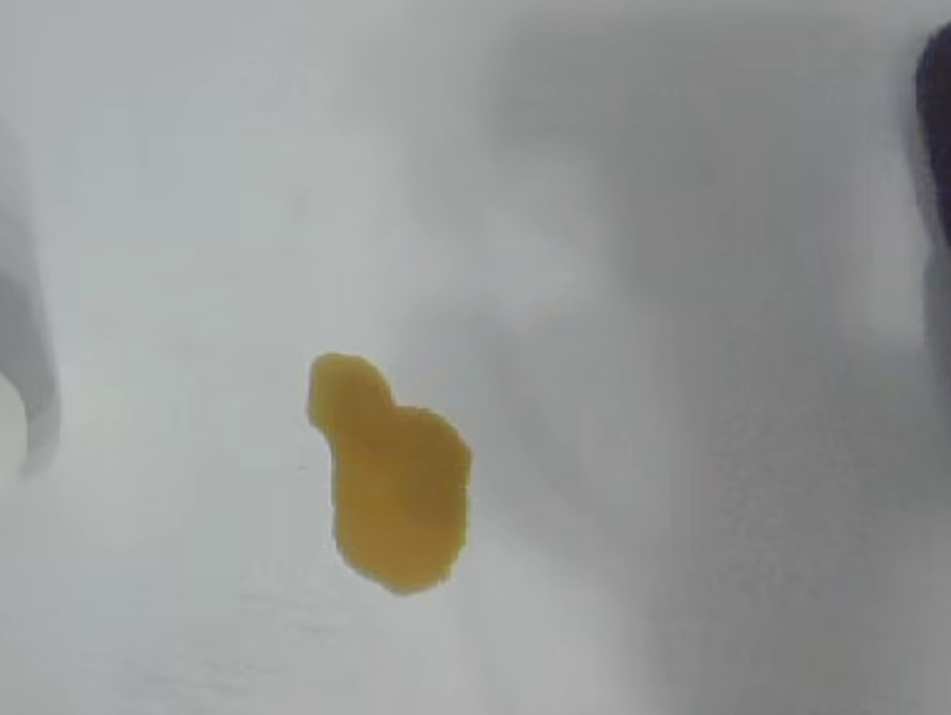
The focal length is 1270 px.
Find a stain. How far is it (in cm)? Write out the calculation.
Location: (402, 464)
Endpoints: (376, 369), (423, 588)
Size in pixels = √((423 − 376)² + (588 − 369)²) = 224 px
Physical size ≈ 6.6 cm
Distance from the camera = focal length × physical size / size in pixels = 1270 × 6.6 / 224 = 37.4 cm
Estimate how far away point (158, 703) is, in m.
0.451
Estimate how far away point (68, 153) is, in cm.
46.5
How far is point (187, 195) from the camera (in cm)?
42.4
